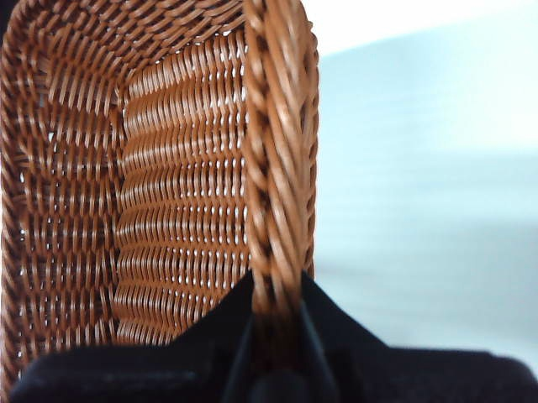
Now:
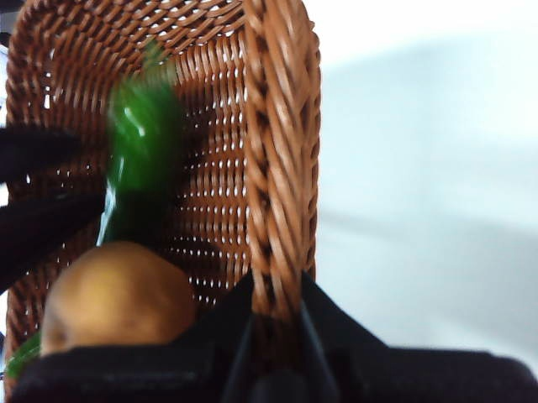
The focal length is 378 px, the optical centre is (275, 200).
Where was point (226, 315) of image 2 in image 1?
on the gripper
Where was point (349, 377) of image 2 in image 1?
on the gripper
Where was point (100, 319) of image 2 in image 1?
out of view
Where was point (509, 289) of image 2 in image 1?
hidden
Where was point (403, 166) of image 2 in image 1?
hidden
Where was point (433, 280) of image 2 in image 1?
hidden
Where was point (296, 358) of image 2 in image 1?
on the gripper
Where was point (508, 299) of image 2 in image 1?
hidden
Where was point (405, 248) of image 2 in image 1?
hidden
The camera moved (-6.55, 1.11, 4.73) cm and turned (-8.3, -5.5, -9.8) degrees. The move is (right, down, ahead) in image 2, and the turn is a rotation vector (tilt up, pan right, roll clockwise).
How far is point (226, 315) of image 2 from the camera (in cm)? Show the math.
Same point in image 1: it moves with the camera, so can't triangulate
Estimated depth ≈ 9.3 cm
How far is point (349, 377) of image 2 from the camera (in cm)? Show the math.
Same point in image 1: it moves with the camera, so can't triangulate
Estimated depth ≈ 6.7 cm
